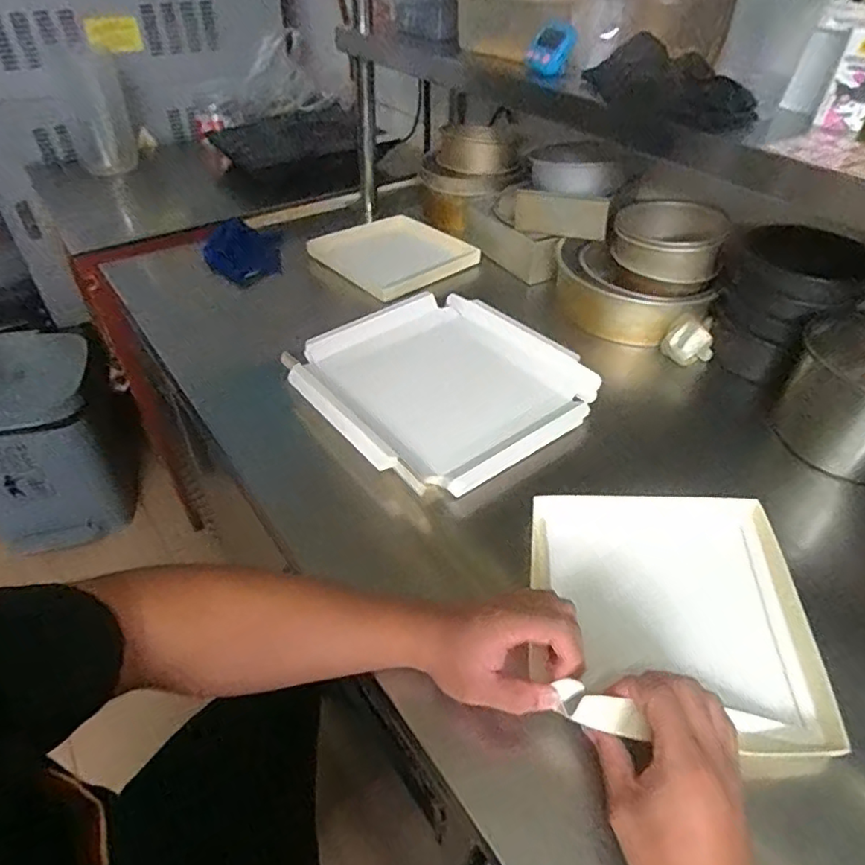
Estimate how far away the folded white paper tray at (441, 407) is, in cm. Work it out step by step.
Edge pixels: (282, 354), (600, 385)
True size ≈ 41.5 cm
Size in the image = sqrt((600 - 282)^2 + (385 - 354)^2) = 320 px
Focal length ≈ 580 px
Depth = focal length * true size / size in the image = 580 * 41.5 / 320 = 75.2 cm
